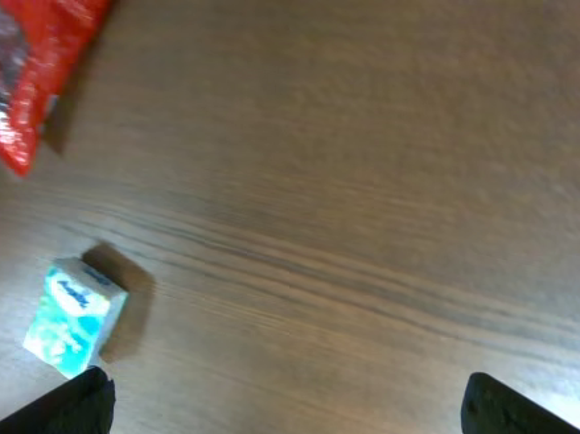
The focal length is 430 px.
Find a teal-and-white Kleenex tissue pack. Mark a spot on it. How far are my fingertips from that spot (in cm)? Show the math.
Where the fingertips would meet: pixel (284, 393), depth ≈ 9.5 cm
Teal-and-white Kleenex tissue pack: pixel (82, 301), depth ≈ 28.8 cm
Forward = object depth - fingertip depth = 28.8 - 9.5 = 19.3 cm
Right of the fingertips ≈ -13.7 cm
Down from the fingertips ≈ 0.9 cm
Distance = √(forward² + right² + down²) = √(19.3² + (-13.7)² + 0.9²) = 23.7 cm
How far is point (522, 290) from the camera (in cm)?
21.6
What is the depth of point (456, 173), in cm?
21.7
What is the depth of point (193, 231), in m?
0.278
